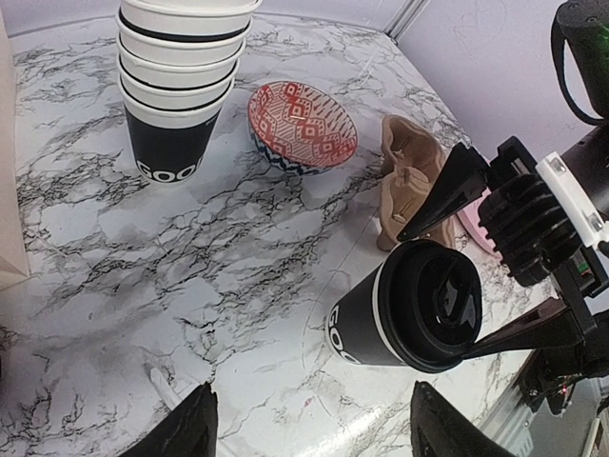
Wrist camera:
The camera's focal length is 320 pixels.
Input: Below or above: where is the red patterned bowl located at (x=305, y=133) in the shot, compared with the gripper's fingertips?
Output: above
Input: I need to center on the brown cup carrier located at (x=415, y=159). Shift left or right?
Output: right
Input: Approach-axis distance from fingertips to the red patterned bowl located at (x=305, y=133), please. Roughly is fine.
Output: approx. 12 inches
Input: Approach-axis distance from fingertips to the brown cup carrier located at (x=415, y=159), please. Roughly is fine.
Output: approx. 15 inches
